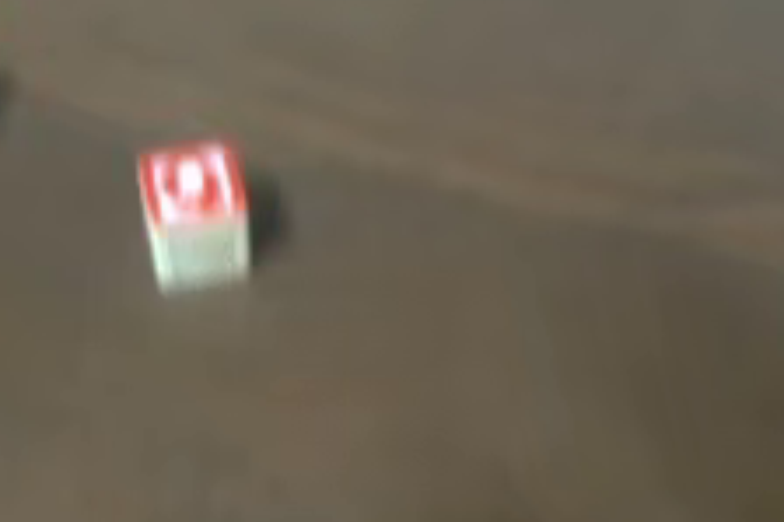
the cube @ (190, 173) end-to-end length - 46 mm.
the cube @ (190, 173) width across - 29 mm.
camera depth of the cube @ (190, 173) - 357 mm.
